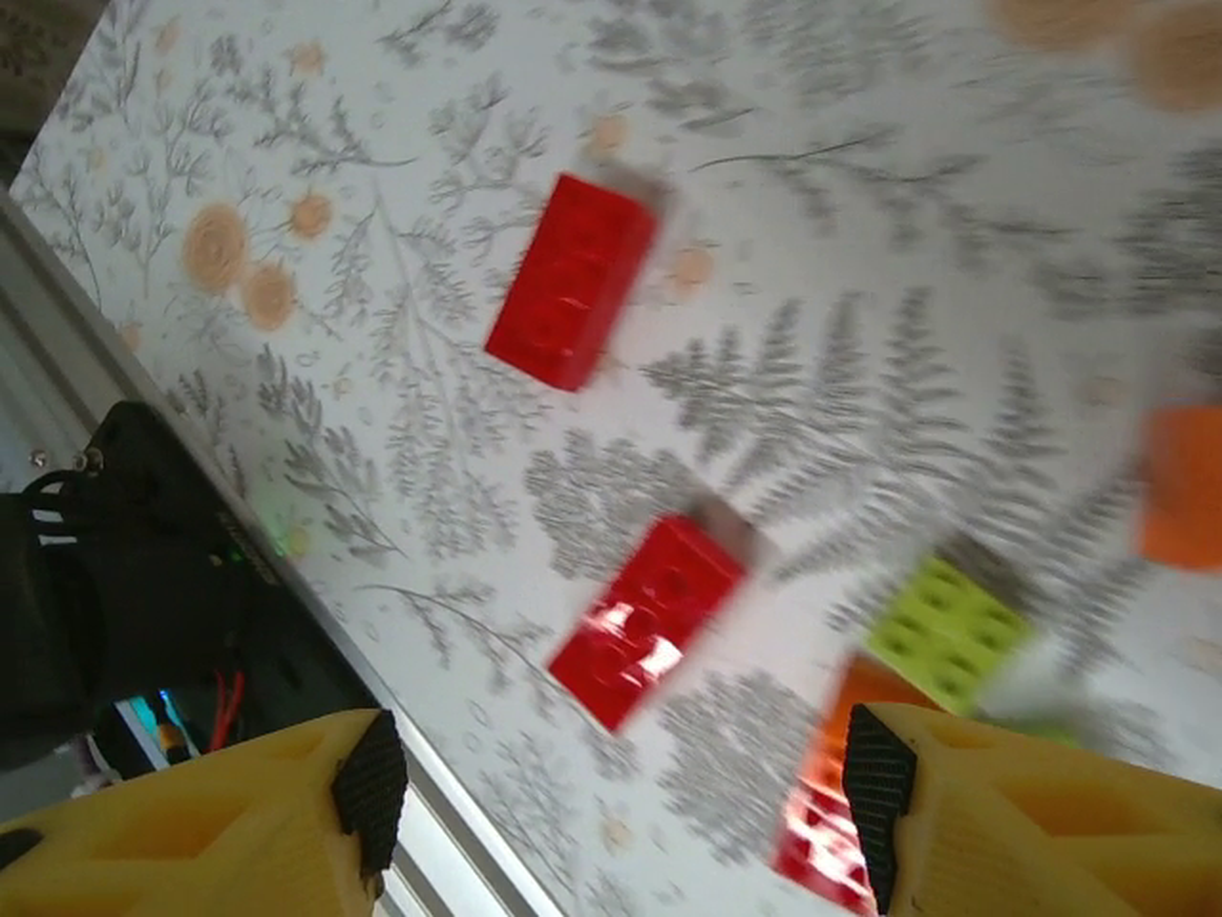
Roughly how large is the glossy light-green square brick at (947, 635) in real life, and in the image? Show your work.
Physical size ≈ 3.2 cm
Edges: (911, 683), (982, 589)
Size in pixels = sqrt((982 - 911)^2 + (683 - 589)^2) = 118 px
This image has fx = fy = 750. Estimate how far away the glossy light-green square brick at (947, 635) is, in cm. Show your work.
Depth = focal length * physical size / size in pixels = 750 * 3.2 / 118 = 20.3 cm
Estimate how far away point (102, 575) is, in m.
0.260
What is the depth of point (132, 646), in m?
0.263
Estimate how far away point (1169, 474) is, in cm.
17.5
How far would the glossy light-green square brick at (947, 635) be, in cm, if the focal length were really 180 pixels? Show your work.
Depth = focal length * physical size / size in pixels = 180 * 3.2 / 118 = 4.9 cm
